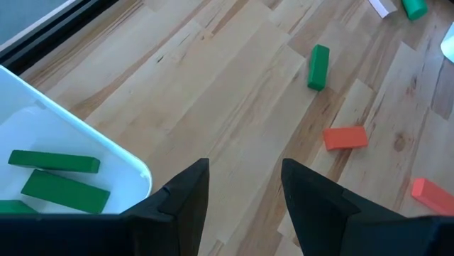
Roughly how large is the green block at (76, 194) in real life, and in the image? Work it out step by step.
Real size ≈ 7.8 cm
Edge pixels: (28, 181), (105, 203)
Size in the image = sqrt((105 - 28)^2 + (203 - 181)^2) = 80 px
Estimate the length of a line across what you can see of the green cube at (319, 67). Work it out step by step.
Real size ≈ 2.8 cm
Edge pixels: (309, 66), (327, 69)
Size in the image = sqrt((327 - 309)^2 + (69 - 66)^2) = 18 px
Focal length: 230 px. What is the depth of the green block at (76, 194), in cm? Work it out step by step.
Depth = focal length * real size / size in the image = 230 * 7.8 / 80 = 22.4 cm
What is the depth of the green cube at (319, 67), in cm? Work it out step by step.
Depth = focal length * real size / size in the image = 230 * 2.8 / 18 = 35.8 cm
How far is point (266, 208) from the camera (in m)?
0.29
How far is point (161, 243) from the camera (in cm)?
4.4
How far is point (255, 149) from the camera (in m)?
0.31
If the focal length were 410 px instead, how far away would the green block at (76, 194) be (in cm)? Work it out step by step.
Depth = focal length * real size / size in the image = 410 * 7.8 / 80 = 40.0 cm
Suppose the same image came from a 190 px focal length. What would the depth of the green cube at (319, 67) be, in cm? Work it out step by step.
Depth = focal length * real size / size in the image = 190 * 2.8 / 18 = 29.6 cm
